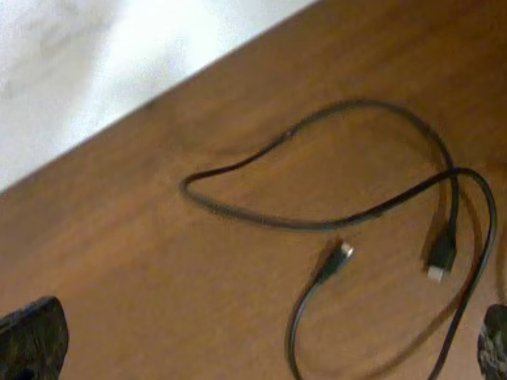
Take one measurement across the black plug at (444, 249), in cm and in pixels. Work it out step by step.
Real size ≈ 5.2 cm
Opposite edges: (434, 279), (453, 223)
Apparent size = sqrt((453 - 434)^2 + (279 - 223)^2) = 59 px
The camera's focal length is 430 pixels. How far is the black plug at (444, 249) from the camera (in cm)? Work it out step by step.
Depth = focal length * real size / apparent size = 430 * 5.2 / 59 = 37.9 cm
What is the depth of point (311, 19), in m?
0.460
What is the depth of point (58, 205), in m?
0.471
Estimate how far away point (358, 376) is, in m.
0.365
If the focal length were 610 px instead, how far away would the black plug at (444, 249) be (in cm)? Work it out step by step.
Depth = focal length * real size / apparent size = 610 * 5.2 / 59 = 53.8 cm
